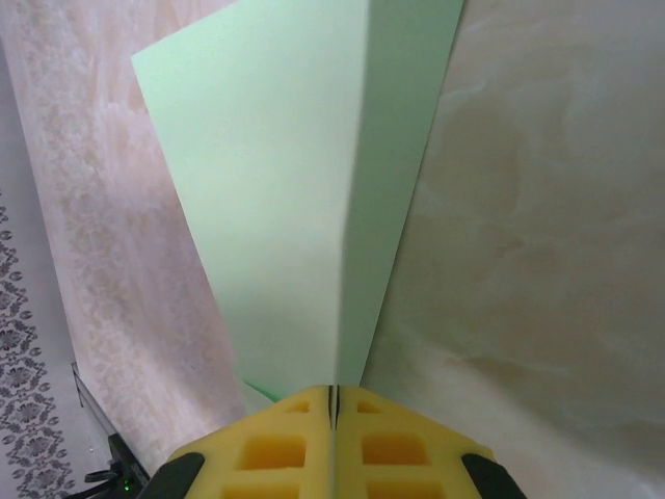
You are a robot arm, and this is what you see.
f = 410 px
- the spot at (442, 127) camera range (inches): 4
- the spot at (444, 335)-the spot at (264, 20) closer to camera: spot at (444, 335)
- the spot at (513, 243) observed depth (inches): 4
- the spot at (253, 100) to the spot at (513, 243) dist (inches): 4
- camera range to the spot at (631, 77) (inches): 3
